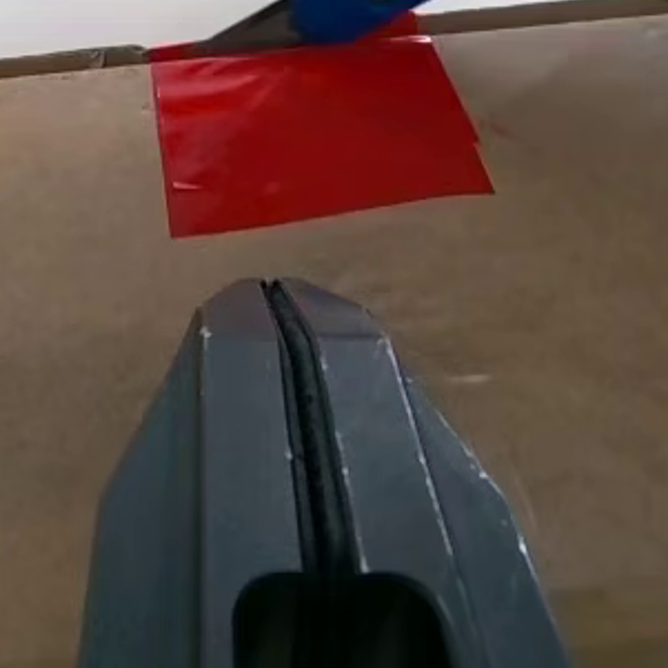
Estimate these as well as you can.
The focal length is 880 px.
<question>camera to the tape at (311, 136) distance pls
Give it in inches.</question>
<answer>5.1 inches</answer>
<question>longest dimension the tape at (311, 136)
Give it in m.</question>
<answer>0.046 metres</answer>
